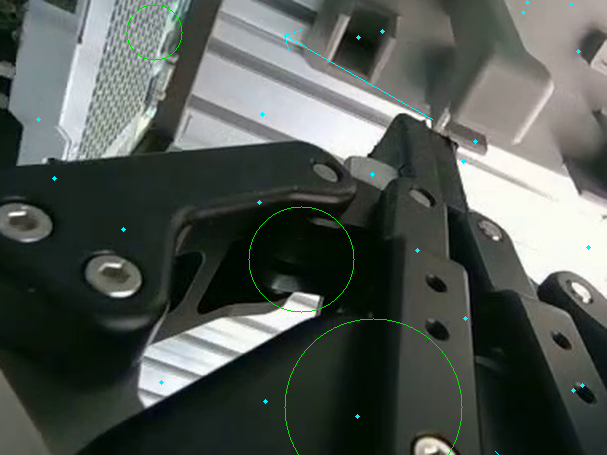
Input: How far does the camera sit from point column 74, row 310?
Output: I'd say 2.8 in.
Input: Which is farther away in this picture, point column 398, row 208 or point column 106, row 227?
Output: It would be point column 398, row 208.
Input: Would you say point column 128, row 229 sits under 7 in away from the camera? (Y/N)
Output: Y
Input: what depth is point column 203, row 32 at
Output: About 13.5 in.
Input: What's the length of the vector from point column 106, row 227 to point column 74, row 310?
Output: Approximately 0.6 in.
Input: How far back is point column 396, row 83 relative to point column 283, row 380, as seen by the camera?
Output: Point column 396, row 83 is 11.0 in farther back.
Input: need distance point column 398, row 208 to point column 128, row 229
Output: I get 2.0 in.
